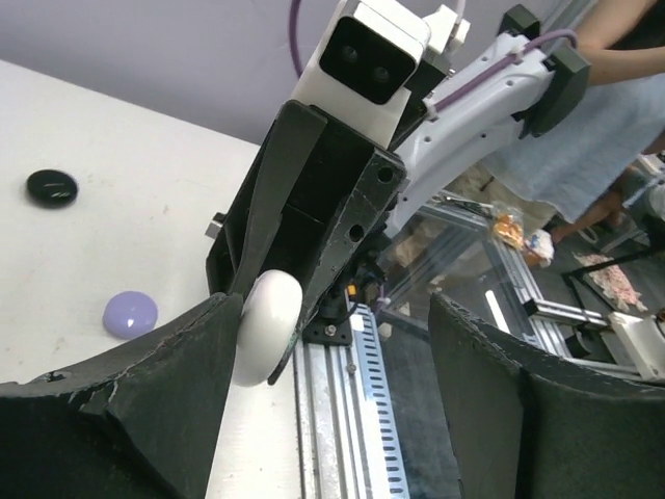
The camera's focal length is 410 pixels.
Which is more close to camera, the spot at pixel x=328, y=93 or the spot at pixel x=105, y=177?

The spot at pixel x=328, y=93.

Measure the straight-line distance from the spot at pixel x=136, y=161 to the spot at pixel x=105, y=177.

About 0.052 meters.

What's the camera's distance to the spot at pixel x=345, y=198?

About 0.203 meters.

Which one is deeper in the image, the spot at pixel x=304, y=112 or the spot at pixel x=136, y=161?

The spot at pixel x=136, y=161.

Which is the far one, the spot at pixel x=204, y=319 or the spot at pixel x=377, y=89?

The spot at pixel x=377, y=89.

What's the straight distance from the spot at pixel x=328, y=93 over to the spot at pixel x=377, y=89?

About 0.025 meters.

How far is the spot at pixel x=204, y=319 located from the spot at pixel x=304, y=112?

About 0.120 meters.

